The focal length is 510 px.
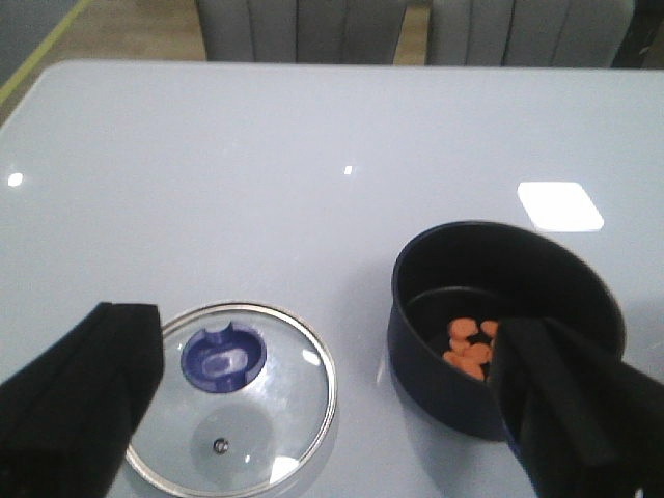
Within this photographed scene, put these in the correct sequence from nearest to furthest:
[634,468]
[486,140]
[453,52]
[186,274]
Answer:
1. [634,468]
2. [186,274]
3. [486,140]
4. [453,52]

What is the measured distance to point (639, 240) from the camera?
22.41 inches

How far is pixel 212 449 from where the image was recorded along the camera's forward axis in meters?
0.373

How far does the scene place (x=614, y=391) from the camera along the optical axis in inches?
3.06

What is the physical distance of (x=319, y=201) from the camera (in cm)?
58.6

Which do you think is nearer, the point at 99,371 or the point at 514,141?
the point at 99,371

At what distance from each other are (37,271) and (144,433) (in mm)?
212

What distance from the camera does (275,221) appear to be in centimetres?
55.7

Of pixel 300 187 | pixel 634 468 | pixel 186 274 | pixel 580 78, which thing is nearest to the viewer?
pixel 634 468

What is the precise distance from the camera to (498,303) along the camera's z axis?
47.5cm

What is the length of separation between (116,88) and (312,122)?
29.3 centimetres

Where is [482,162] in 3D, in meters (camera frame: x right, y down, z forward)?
(0.196, -0.083, 0.664)

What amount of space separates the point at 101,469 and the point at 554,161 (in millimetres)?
693

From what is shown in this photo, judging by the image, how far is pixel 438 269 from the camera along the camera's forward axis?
46.3 centimetres

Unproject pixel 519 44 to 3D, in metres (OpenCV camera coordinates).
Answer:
(0.461, -0.450, 1.269)

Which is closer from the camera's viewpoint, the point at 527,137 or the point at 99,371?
the point at 99,371

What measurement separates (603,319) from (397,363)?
15.7 centimetres

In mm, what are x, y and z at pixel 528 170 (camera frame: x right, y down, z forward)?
(251, -71, 657)

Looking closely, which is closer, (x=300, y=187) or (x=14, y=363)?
(x=14, y=363)

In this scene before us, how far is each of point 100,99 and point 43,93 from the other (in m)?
0.081

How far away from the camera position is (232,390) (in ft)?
1.148

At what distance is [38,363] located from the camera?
83 mm

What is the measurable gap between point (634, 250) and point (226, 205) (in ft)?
1.475
